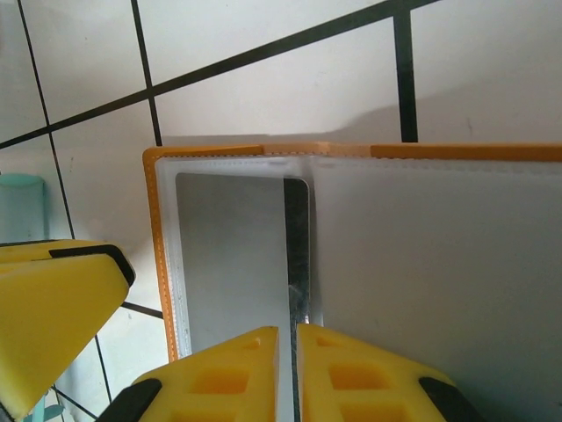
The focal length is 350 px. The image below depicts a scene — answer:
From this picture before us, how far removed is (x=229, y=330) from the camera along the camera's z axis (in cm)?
12.0

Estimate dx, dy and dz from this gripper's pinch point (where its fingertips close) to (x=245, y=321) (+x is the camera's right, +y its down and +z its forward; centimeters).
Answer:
(-1.4, 0.1, 2.1)

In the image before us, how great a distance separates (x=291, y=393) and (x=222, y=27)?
0.379 ft

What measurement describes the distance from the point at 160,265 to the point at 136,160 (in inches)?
1.88

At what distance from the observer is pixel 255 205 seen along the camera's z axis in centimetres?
10.3

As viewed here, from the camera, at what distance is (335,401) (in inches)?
2.21

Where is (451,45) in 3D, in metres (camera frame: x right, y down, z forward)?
(0.038, -0.037, 0.076)

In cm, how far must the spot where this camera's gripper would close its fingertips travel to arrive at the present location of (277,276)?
1.9

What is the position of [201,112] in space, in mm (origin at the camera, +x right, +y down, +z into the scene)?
(-28, -37, 124)

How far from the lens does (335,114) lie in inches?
3.73

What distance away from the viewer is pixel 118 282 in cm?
10.2

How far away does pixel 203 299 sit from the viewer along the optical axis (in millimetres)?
127

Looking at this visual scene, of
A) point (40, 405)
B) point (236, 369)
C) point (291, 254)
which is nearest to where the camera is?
point (236, 369)

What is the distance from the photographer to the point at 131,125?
0.15 metres

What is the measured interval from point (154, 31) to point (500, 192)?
0.13 m

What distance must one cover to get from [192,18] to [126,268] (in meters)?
0.09

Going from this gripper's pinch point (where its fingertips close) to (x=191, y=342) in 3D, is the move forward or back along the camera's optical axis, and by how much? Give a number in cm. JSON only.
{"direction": "forward", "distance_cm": 4.4}

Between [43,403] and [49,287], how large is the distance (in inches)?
9.08

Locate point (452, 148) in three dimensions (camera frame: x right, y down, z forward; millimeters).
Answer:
(36, -14, 72)

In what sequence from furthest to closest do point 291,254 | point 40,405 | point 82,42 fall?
point 40,405, point 82,42, point 291,254

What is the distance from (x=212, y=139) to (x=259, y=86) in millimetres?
27

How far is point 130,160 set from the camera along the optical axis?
0.16m

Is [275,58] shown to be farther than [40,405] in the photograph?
No

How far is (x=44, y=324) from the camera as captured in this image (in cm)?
8.4

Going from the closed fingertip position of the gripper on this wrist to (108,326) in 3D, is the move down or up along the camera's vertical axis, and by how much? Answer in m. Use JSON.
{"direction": "down", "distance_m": 0.032}

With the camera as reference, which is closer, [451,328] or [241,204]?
[451,328]

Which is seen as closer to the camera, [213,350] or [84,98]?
[213,350]
